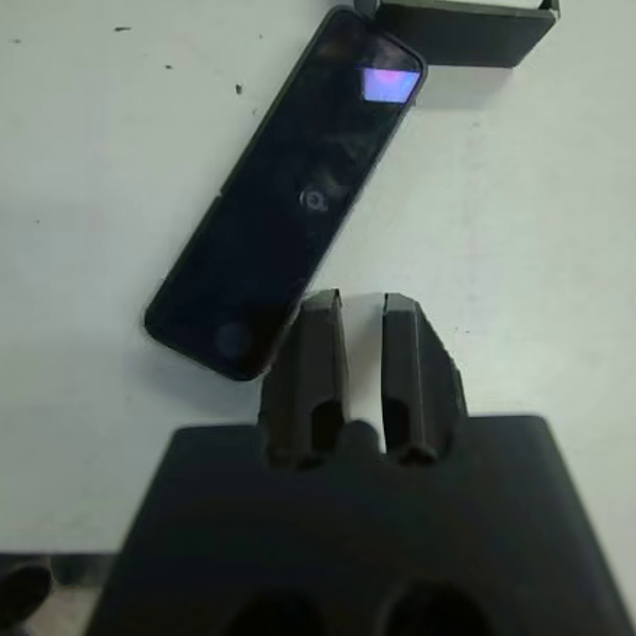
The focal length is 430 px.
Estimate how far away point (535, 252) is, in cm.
12.6
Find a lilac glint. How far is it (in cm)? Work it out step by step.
Pixel: (390, 84)
Endpoints: (361, 84), (413, 87)
Size in pixels = sqrt((413 - 361)^2 + (87 - 84)^2) = 52 px
Real size ≈ 1.3 cm
Distance from the camera = focal length * real size / size in pixels = 430 * 1.3 / 52 = 10.8 cm
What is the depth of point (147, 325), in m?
0.100
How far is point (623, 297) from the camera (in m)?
0.132
